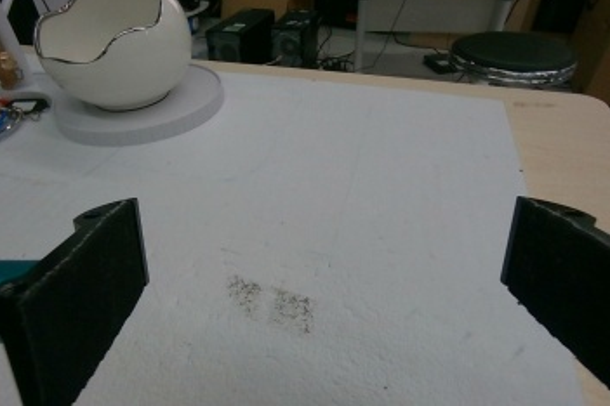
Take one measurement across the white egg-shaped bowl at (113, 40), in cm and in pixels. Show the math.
Actual size ≈ 12.9 cm
Opposite edges: (35, 50), (190, 50)
Size in the image = 190 − 35 = 155 px
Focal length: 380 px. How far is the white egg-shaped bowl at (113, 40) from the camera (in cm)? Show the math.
Distance = focal length × actual size ÷ size in the image = 380 × 12.9 ÷ 155 = 31.6 cm
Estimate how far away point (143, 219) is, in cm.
25.7
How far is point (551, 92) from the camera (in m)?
0.427
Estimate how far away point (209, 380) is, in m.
0.171
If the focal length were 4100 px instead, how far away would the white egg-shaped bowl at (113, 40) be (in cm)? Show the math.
Distance = focal length × actual size ÷ size in the image = 4100 × 12.9 ÷ 155 = 341.2 cm
